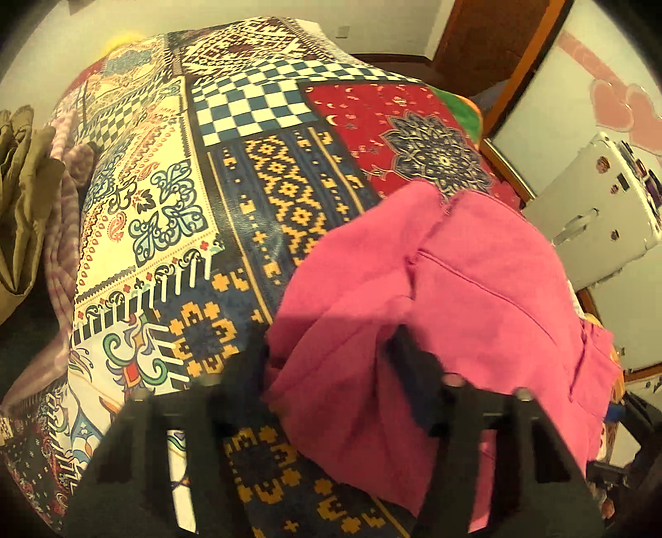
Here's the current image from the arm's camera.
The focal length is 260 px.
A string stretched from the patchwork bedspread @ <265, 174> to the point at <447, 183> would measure 0.143 metres.
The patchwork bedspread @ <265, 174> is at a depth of 0.137 metres.
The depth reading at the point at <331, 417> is 0.095 metres.
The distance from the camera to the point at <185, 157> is 0.130 metres.
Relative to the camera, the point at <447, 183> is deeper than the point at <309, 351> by 0.090 metres.
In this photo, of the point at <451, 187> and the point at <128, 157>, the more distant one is the point at <451, 187>.
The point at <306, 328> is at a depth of 0.104 metres.
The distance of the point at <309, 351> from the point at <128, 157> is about 0.177 metres.
